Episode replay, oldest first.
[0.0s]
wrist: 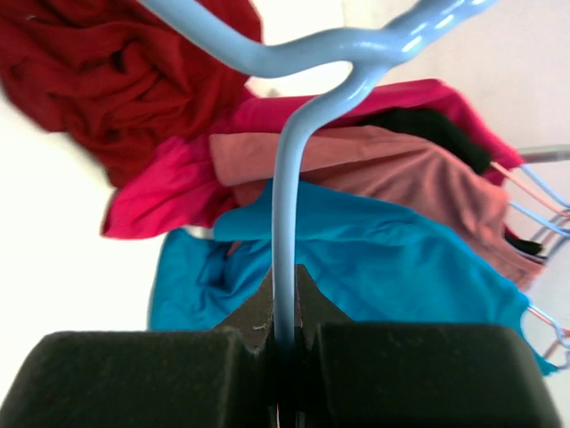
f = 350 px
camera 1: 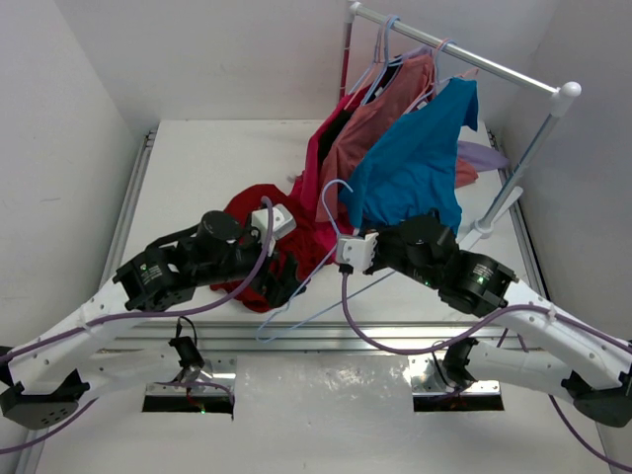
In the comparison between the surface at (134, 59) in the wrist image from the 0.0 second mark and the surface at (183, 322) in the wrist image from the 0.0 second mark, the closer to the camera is the surface at (134, 59) in the wrist image from the 0.0 second mark.
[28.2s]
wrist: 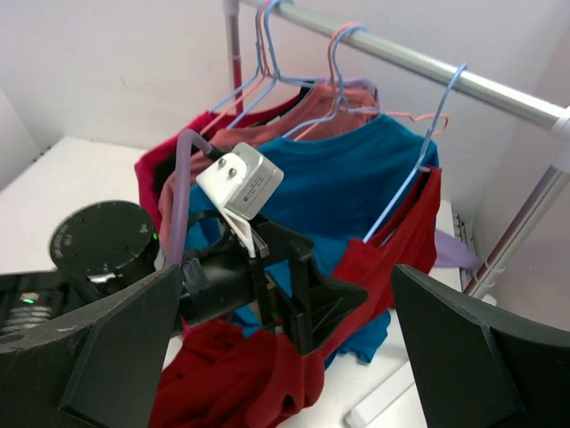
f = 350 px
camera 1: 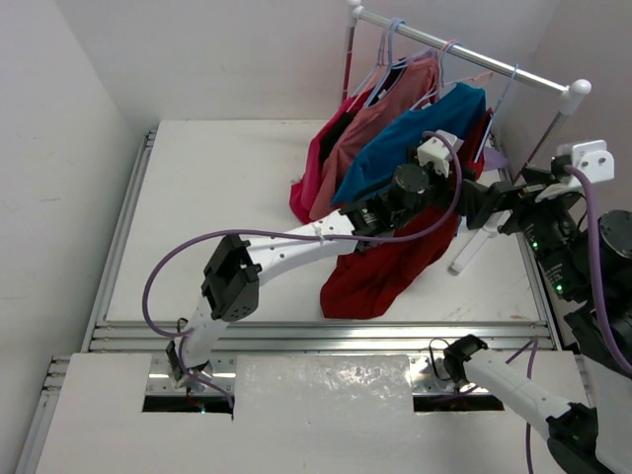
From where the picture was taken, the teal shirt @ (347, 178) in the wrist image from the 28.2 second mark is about 544 millimeters away.
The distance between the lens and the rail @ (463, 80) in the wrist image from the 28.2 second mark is 282 millimeters.
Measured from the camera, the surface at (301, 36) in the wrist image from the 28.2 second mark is 676 millimeters away.
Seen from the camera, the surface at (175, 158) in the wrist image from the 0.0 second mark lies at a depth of 415 millimeters.
